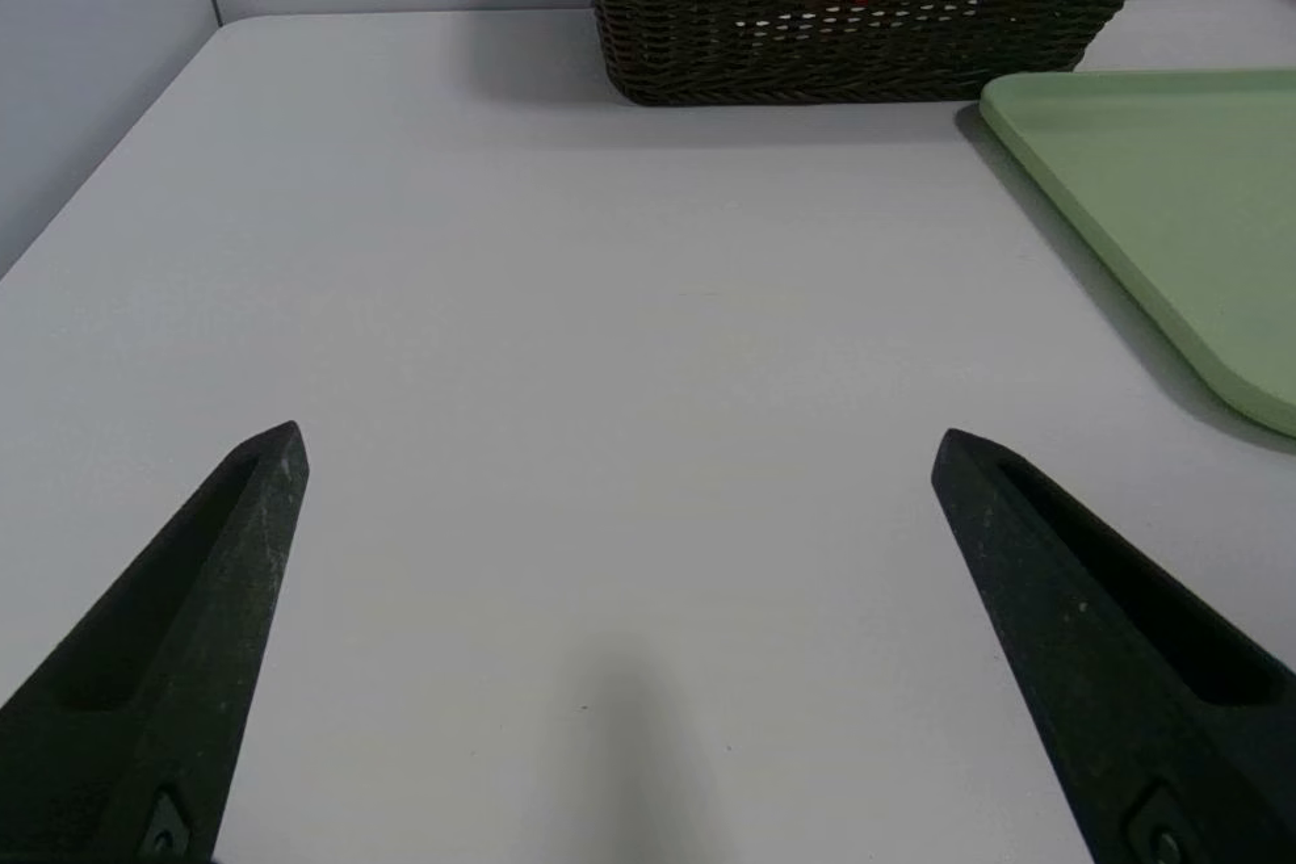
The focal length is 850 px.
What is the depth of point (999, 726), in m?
0.19
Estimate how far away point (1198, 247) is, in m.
0.32
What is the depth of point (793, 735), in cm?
18.6
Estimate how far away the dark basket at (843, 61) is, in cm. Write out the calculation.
Physical size ≈ 24.0 cm
Edges: (603, 53), (1083, 53)
Apparent size = 1083 − 603 = 480 px
Distance = focal length × physical size ÷ apparent size = 850 × 24.0 ÷ 480 = 42.5 cm
